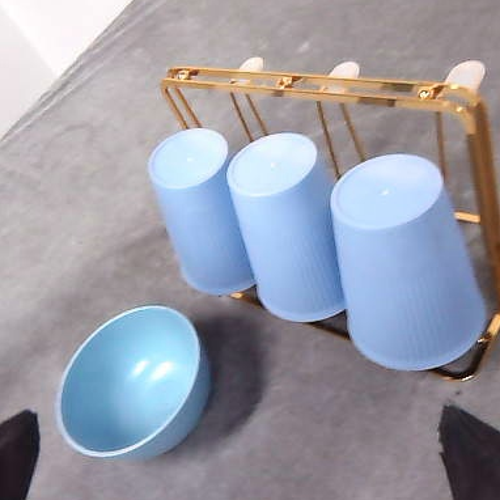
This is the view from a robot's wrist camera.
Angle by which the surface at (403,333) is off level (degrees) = 75
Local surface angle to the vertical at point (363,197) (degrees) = 87
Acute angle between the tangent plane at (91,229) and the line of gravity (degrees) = 90
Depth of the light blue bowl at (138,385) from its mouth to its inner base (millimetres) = 48
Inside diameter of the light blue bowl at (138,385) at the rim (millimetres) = 112
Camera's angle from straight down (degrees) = 47
